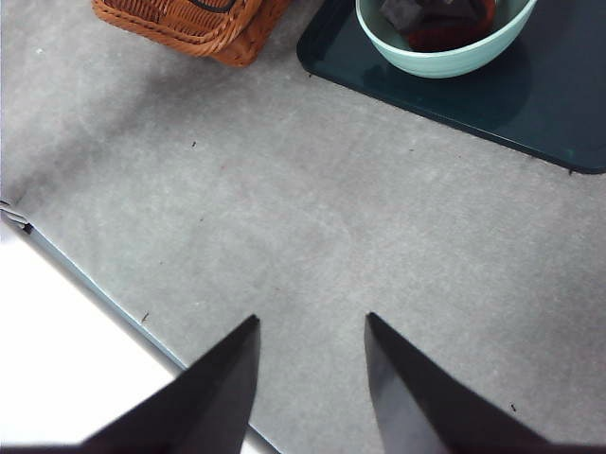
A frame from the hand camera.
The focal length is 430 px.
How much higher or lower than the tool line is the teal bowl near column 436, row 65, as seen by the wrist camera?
68 mm up.
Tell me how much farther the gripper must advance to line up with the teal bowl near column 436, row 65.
Roughly 191 mm.
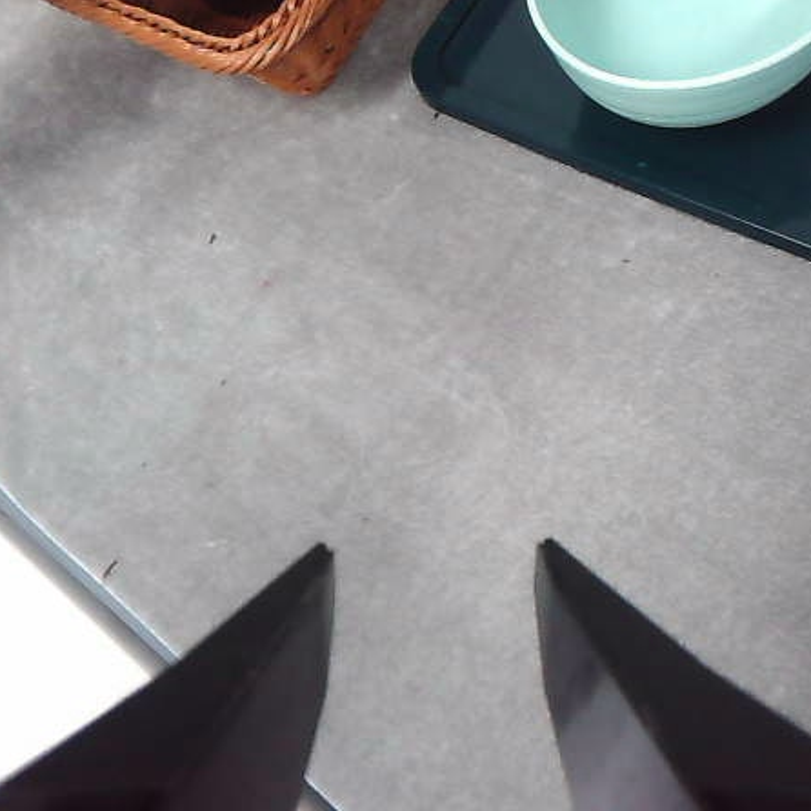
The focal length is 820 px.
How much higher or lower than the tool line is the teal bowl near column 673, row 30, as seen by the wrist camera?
81 mm up.
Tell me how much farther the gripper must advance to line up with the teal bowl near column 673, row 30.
Roughly 266 mm.
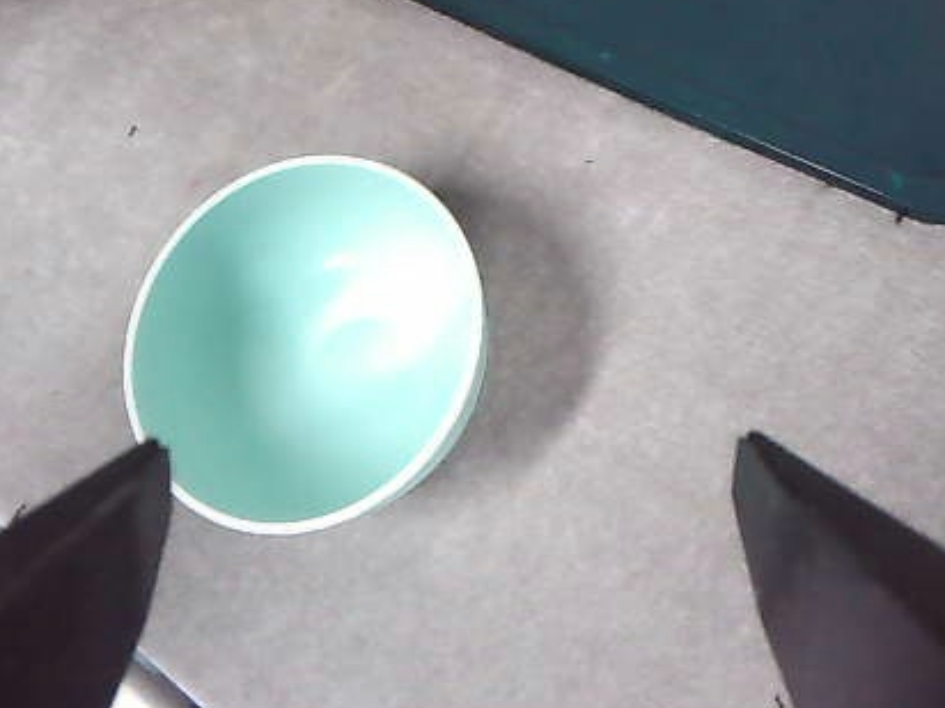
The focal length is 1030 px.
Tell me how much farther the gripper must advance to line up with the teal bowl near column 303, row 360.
Roughly 225 mm.
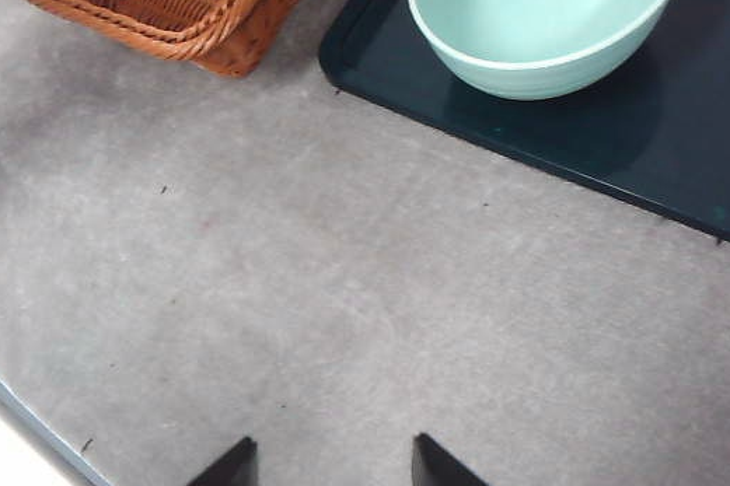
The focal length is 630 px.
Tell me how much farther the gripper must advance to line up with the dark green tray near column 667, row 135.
Roughly 202 mm.
